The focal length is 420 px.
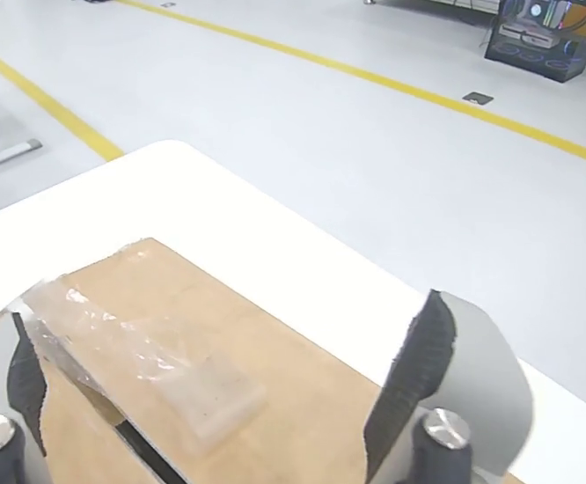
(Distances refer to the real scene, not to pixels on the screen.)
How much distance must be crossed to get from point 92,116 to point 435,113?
5.646 feet

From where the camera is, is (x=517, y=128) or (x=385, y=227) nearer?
(x=385, y=227)

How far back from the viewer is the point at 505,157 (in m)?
1.951

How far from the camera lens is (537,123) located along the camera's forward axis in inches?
85.63

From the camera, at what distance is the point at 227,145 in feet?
6.502

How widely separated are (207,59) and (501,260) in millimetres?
2111

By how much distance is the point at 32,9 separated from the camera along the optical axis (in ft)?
12.299

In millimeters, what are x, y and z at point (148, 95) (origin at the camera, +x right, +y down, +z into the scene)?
(-810, -810, 2359)

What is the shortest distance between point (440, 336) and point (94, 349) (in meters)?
0.227

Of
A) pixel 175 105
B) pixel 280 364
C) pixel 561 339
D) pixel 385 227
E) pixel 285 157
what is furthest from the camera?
pixel 175 105

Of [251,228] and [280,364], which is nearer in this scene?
[280,364]

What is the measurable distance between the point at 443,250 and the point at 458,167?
51.9 cm

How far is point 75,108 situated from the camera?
2.251 meters

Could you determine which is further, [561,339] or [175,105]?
[175,105]

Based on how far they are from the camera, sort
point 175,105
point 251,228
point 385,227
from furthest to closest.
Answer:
1. point 175,105
2. point 385,227
3. point 251,228

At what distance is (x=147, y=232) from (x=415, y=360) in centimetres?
55.8

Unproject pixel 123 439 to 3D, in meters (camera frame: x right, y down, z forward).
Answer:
(-0.093, 0.107, 0.208)

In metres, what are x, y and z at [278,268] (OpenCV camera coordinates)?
(-0.023, 0.035, 0.549)

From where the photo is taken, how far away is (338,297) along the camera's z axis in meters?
0.513

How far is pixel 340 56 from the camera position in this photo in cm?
274.3

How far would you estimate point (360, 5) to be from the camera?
11.513 feet

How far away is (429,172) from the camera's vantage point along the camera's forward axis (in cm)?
185.2

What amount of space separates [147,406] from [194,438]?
0.115 feet
